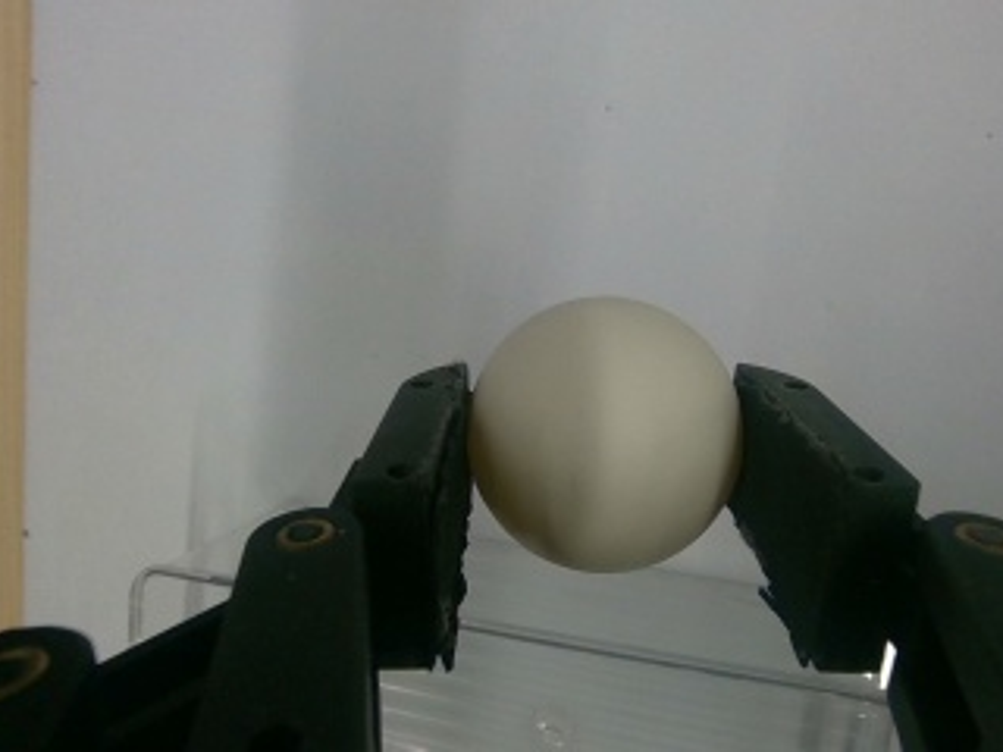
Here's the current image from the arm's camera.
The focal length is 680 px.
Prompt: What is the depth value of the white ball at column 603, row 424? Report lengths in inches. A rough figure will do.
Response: 3 inches

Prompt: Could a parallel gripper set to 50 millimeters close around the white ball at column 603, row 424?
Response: Yes

